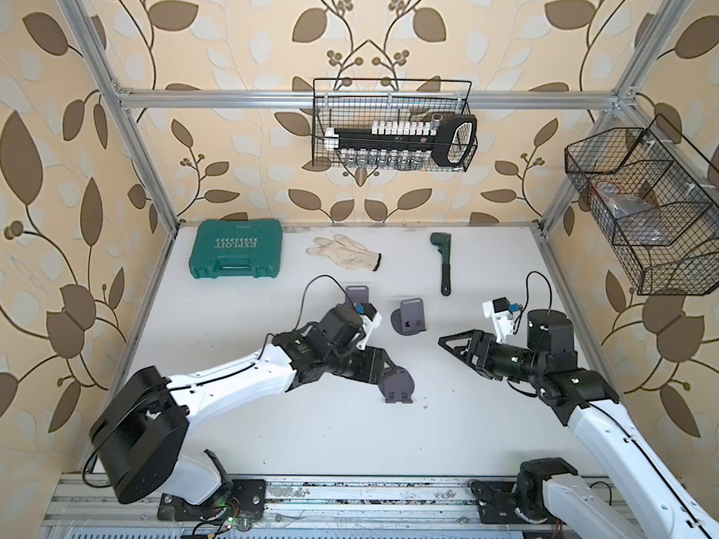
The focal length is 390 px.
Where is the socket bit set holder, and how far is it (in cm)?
(442, 140), 84.5 cm
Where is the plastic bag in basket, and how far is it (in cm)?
(637, 219), 71.0 cm
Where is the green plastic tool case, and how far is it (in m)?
(221, 247), 1.113 m
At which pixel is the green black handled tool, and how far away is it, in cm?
(443, 242), 116.5 cm
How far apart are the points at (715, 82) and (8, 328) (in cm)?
132.2
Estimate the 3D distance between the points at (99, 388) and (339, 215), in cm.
78.9
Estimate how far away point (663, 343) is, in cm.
84.1
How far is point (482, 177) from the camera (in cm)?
113.0
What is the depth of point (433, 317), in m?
1.05
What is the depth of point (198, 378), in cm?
49.0
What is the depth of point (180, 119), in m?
0.99
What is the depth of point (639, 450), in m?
0.48
